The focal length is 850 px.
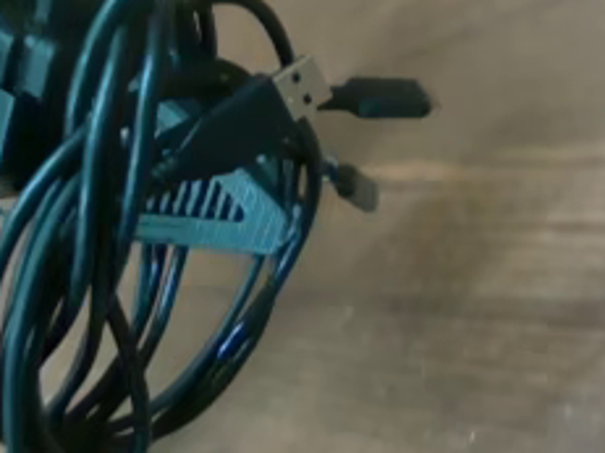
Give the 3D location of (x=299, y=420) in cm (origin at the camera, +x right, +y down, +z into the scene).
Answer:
(-0.3, 9.5, 43.6)

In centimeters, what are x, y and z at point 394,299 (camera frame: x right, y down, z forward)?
(4.3, 3.4, 42.4)

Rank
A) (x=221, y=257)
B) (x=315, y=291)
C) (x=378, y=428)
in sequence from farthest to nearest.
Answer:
(x=221, y=257)
(x=315, y=291)
(x=378, y=428)

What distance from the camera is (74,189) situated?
0.18 meters

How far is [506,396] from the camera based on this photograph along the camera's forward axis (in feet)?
1.19

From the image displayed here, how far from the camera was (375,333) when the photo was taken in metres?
0.42

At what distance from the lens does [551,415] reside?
34.7cm

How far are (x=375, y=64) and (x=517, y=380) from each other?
0.717ft

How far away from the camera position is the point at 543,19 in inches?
16.92

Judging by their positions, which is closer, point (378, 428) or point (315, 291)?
point (378, 428)

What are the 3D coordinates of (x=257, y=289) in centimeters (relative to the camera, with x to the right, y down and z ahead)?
(-1.4, 1.9, 26.5)

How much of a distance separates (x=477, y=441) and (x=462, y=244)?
0.09 meters

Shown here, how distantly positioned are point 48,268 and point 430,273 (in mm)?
257

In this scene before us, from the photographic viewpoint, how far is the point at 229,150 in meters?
0.21

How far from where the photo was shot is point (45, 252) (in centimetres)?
18.5

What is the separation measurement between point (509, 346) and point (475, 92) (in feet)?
0.45

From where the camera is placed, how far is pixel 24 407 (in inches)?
7.51

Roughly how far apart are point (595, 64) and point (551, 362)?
13.8 centimetres

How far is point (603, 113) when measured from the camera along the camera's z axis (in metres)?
0.38

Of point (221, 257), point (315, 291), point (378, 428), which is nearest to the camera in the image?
point (378, 428)

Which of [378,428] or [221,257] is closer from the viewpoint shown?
[378,428]

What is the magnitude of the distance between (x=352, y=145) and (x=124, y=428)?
0.29m
